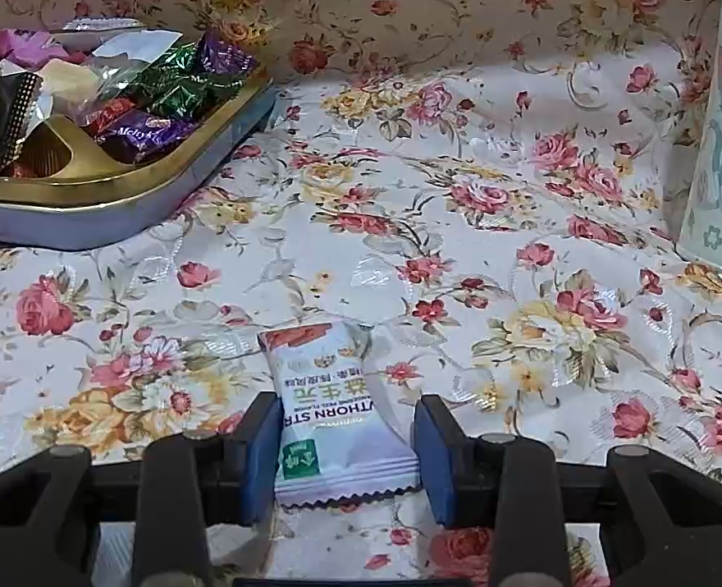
Query: Tell me the distance from the camera to point 534,89. Report lengths in inches. Round it. Don't use digits.
Result: thirteen inches
Query: Depth-wise, point 573,362 or point 173,172: which comes first?
Result: point 573,362
Query: In this image, is point 227,179 over 20 inches away from the camera?
Result: no
